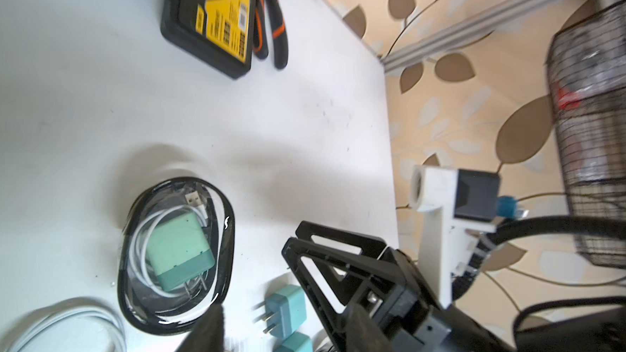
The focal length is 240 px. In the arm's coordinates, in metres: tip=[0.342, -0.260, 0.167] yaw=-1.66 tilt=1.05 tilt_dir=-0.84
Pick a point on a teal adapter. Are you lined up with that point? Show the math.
Teal adapter: pixel (177, 254)
Going straight down, the gripper lands at: (161, 283)
Gap right in the picture ≈ 0.008 m
Gap up in the picture ≈ 0.018 m
Picture right, in the arm's axes = (cos(yaw), sin(yaw)) = (cos(-1.66), sin(-1.66)) = (-0.089, -0.996)
Picture up, in the arm's axes = (-sin(yaw), cos(yaw)) = (0.996, -0.089)
Move = gap right · picture right + gap up · picture up = 0.008 · (-0.089, -0.996) + 0.018 · (0.996, -0.089) = (0.017, -0.010) m
Target = tip + move = (0.342, -0.260) + (0.017, -0.010) = (0.359, -0.270) m
Length of the move = √(0.017² + (-0.010)²) = 0.01972 m
Lined up (within 0.02 m)? 0.01972 < 0.02, so yes
